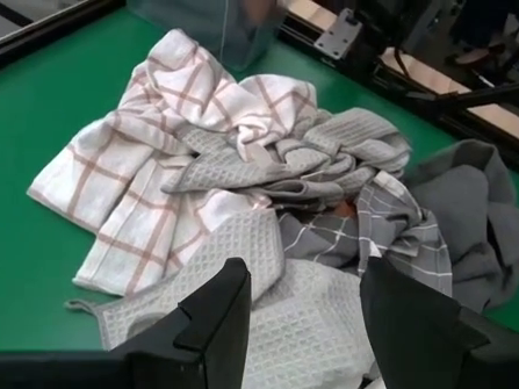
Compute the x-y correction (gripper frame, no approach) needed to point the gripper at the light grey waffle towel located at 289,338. right by 0.4 cm; down by 12.5 cm
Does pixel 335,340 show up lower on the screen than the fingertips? yes
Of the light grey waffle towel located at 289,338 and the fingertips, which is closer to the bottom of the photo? the light grey waffle towel located at 289,338
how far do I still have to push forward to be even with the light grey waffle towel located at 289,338 13.0 cm
